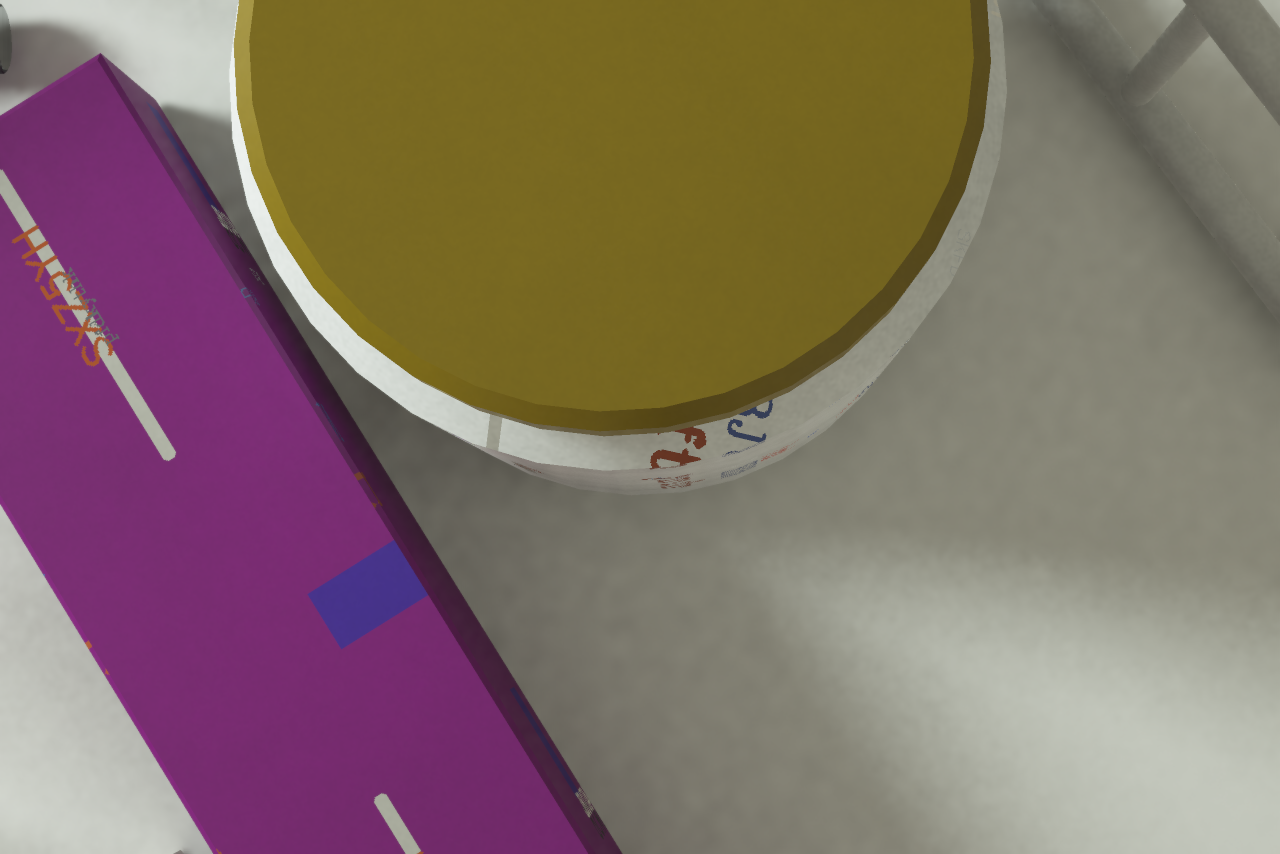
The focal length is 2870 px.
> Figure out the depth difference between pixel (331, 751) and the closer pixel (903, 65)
The gap is 0.083 metres.
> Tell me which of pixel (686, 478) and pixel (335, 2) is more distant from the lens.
That's pixel (686, 478).
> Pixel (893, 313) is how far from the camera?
It's roughly 0.319 metres from the lens.
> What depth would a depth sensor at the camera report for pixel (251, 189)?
Pixel (251, 189) sits about 0.324 metres away.
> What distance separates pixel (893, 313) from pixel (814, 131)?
About 0.026 metres apart.
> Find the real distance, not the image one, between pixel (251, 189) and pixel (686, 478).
About 0.075 metres apart.
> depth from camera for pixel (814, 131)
About 0.303 metres from the camera.
